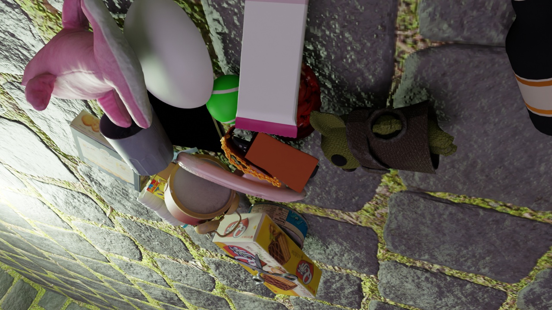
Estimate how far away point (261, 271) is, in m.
0.75
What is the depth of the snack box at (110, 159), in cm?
76.5
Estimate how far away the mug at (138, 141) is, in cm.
64.2
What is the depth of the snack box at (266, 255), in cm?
78.8
